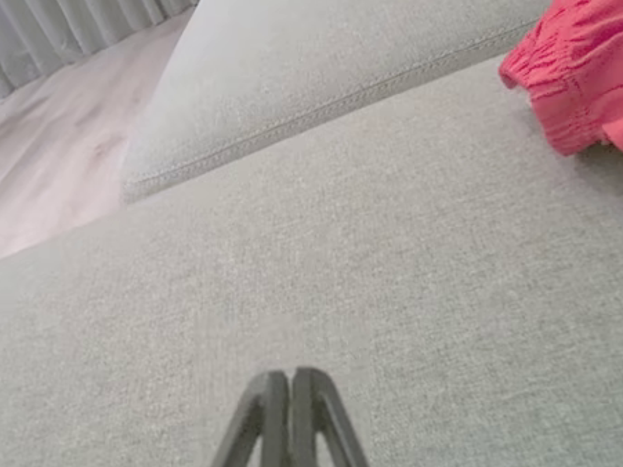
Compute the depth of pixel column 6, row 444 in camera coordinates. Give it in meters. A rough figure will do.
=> 0.28
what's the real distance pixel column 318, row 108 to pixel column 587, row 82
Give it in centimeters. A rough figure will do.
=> 39
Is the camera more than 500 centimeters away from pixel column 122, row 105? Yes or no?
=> No
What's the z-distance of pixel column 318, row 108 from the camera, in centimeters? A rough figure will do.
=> 63
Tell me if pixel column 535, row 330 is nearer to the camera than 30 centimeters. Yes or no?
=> Yes
